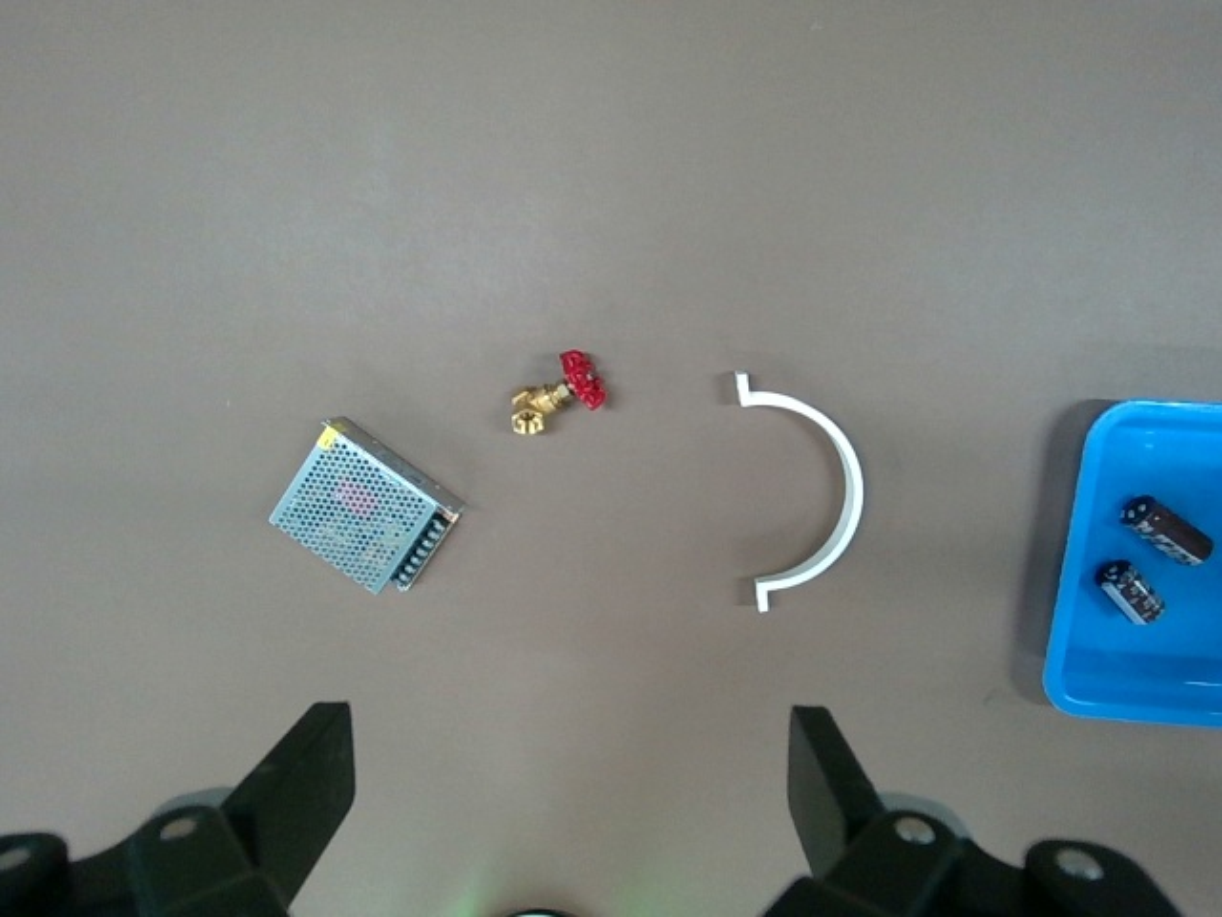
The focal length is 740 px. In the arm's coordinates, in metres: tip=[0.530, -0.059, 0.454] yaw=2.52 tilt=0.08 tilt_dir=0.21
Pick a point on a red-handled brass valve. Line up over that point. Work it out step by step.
Red-handled brass valve: pixel (537, 402)
Where the gripper would land: (634, 459)
Gap right in the image ≈ -0.075 m
Gap up in the image ≈ 0.051 m
Image right, in the arm's axes = (cos(yaw), sin(yaw)) = (cos(2.52), sin(2.52)) = (-0.813, 0.582)
Image up, in the arm's axes = (-sin(yaw), cos(yaw)) = (-0.582, -0.813)
Move = gap right × image right + gap up × image up = -0.075 × (-0.813, 0.582) + 0.051 × (-0.582, -0.813) = (0.031, -0.085) m
Goal = tip + move = (0.530, -0.059) + (0.031, -0.085) = (0.561, -0.144) m
Distance to move = √(0.031² + (-0.085)²) = 0.090 m
Lined up before the move (within 0.02 m)? 0.090 ≥ 0.02, so no
